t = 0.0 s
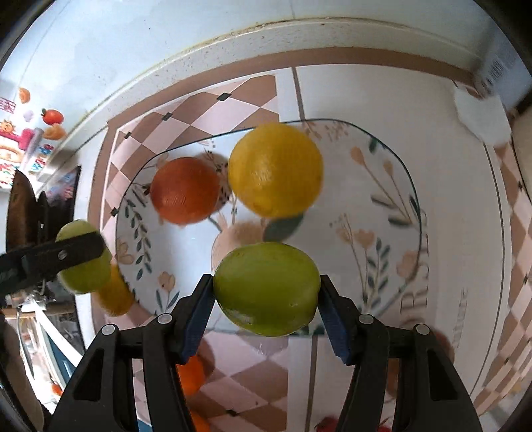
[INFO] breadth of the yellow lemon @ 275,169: 0.06 m
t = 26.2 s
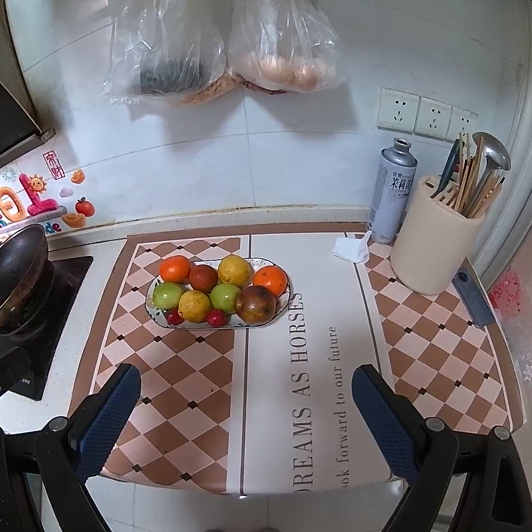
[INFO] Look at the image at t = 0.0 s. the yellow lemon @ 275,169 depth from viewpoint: 0.11 m
